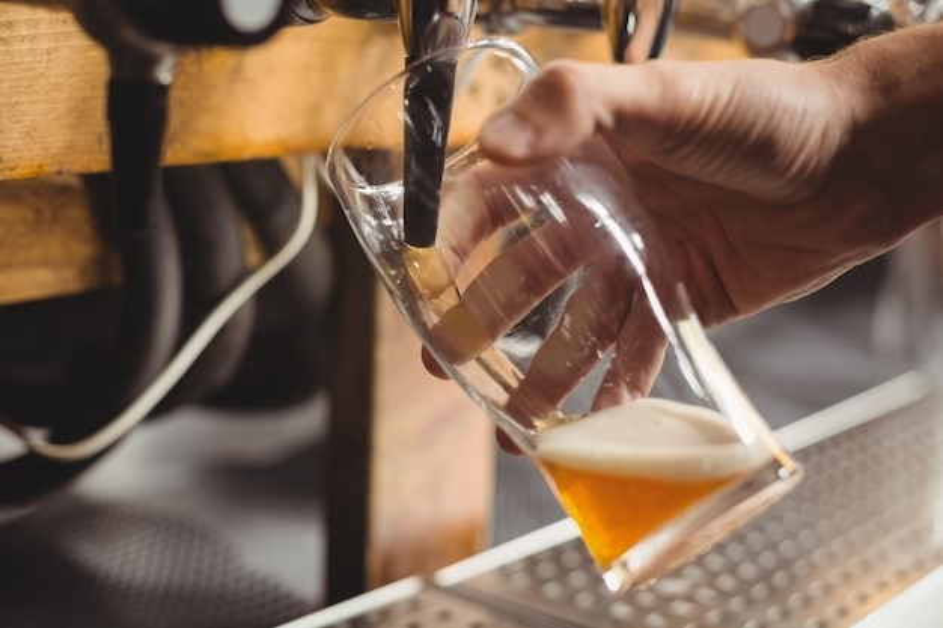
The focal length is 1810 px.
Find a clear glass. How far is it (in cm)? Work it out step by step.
Position in the image: (558, 320)
Edges: (386, 85), (720, 536)
Apparent size = √((720 - 386)² + (536 - 85)²) = 561 px
True size ≈ 15.2 cm
Distance = focal length · true size / apparent size = 1810 · 15.2 / 561 = 49.0 cm
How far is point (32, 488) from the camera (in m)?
0.646
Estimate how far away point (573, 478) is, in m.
0.479
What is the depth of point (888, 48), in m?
0.568
